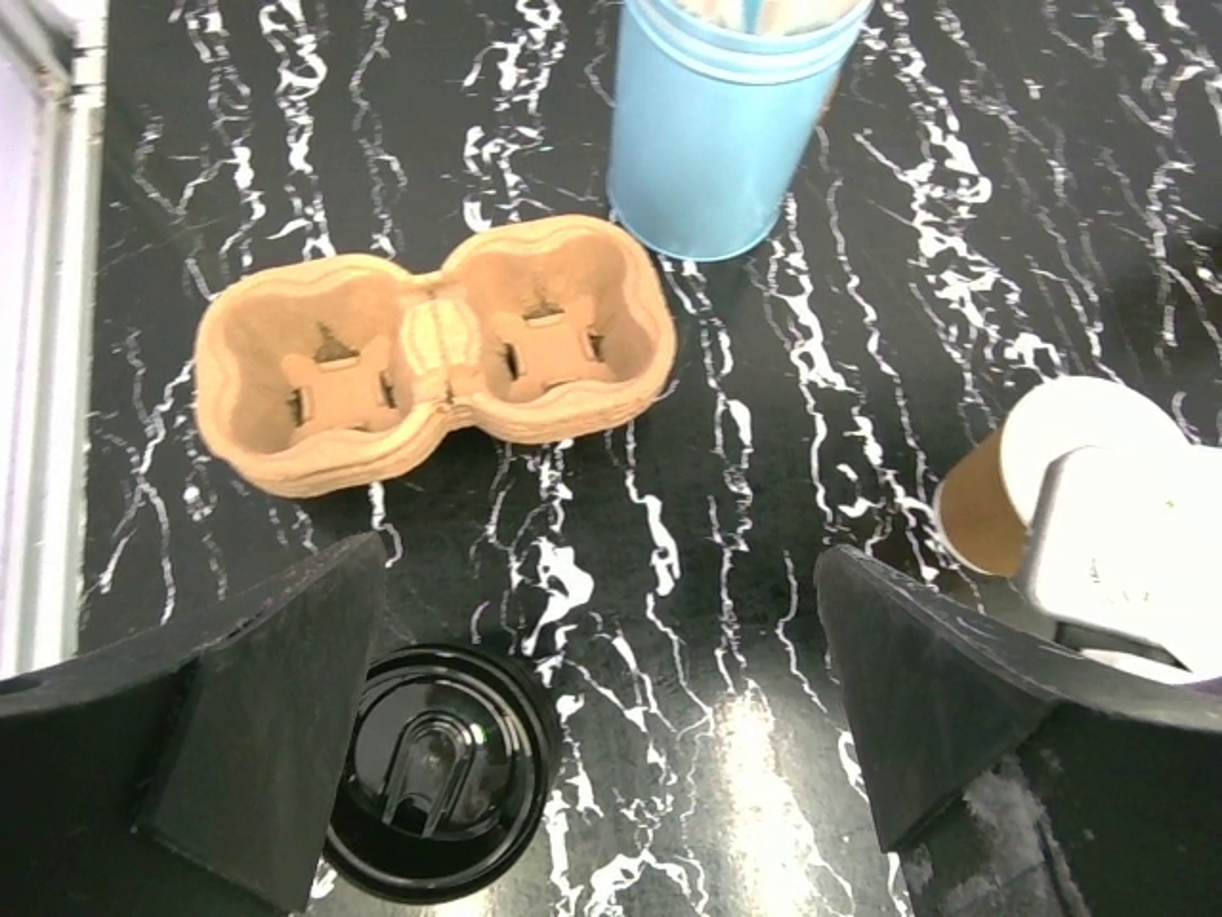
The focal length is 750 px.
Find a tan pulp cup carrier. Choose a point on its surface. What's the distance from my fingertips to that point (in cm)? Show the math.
Where the fingertips would meet: pixel (604, 562), depth ≈ 14.9 cm
Tan pulp cup carrier: pixel (340, 363), depth ≈ 37.4 cm
Forward = object depth - fingertip depth = 37.4 - 14.9 = 22.5 cm
Right of the fingertips ≈ -13.6 cm
Down from the fingertips ≈ -7.0 cm
Total distance = √(forward² + right² + down²) = √(22.5² + (-13.6)² + (-7.0)²) = 27.2 cm
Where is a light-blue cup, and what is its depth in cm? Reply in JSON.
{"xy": [718, 106], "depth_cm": 32.5}
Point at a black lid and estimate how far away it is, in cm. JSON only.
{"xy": [451, 763], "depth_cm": 27.9}
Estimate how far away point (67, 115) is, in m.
0.461
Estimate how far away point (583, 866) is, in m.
0.341
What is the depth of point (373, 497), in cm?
38.5
